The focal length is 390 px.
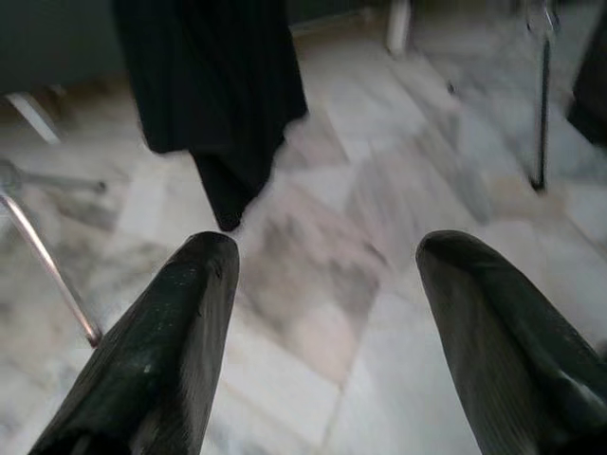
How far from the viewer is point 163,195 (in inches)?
39.76

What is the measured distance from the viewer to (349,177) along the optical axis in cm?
99.6

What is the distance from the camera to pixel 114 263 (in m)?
0.908

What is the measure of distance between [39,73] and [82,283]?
0.506 m

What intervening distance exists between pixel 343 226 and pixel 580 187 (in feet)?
1.896

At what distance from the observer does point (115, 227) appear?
96.3 cm

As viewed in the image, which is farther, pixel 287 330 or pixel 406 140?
pixel 406 140

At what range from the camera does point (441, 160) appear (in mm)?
1002

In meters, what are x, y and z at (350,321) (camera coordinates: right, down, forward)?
(0.088, 0.195, 0.801)

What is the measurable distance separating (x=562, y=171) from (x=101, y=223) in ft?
3.820

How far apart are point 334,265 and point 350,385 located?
254 mm

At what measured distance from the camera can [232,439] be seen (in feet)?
2.275

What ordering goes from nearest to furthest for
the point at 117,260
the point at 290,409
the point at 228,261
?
the point at 228,261
the point at 290,409
the point at 117,260

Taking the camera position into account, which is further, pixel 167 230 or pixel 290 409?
pixel 167 230

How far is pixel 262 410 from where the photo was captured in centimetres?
71.8

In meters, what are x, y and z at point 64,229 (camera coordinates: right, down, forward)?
(-0.618, 0.005, 0.974)

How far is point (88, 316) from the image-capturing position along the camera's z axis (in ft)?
2.600
